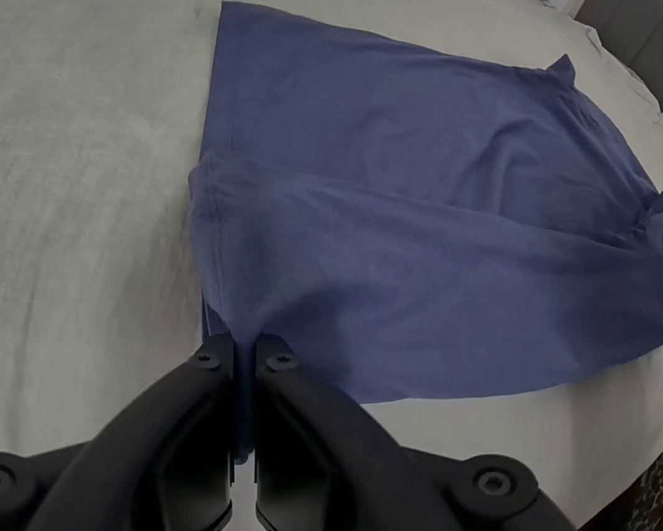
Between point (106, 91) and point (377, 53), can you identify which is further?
point (377, 53)

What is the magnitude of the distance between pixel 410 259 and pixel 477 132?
0.155 m

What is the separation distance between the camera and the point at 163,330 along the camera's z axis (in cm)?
16.6

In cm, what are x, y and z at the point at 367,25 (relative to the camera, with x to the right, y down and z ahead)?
(5.6, -26.6, 34.0)

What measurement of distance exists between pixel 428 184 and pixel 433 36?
273 mm

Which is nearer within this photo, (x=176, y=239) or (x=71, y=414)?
(x=71, y=414)

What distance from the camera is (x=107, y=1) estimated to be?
0.232 meters

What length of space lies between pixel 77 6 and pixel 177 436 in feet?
1.292

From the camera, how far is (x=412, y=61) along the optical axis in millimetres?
304

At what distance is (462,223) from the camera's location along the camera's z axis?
0.240m

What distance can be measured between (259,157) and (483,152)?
0.193 m

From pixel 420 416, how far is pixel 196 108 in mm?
251

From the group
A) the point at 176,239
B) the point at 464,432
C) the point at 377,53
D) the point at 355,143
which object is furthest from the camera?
the point at 377,53

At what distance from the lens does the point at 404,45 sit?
0.312m

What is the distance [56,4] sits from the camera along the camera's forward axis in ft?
0.689

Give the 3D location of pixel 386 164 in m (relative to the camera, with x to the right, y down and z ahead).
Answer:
(0.041, -0.069, 0.243)

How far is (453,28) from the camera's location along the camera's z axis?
41.7cm

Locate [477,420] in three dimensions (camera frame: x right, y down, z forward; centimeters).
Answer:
(9.7, 10.2, 21.0)

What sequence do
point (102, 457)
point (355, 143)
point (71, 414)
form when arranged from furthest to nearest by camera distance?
point (355, 143)
point (71, 414)
point (102, 457)

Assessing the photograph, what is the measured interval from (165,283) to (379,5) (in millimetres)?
430

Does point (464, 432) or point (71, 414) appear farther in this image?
point (464, 432)

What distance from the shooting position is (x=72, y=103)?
0.185 metres

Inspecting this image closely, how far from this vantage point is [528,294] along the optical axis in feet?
0.834
